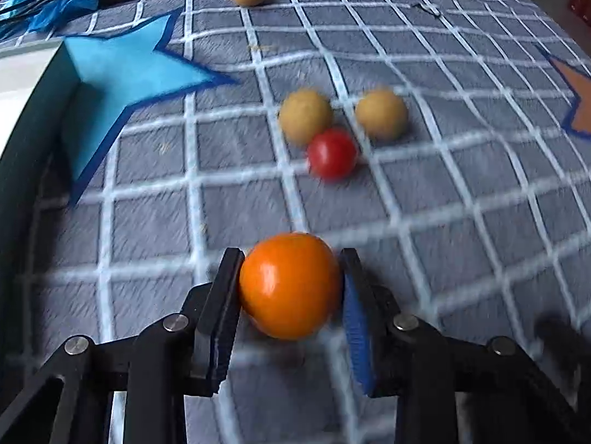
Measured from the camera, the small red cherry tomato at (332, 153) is 14.2 cm away.
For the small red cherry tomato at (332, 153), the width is 2.2 cm.
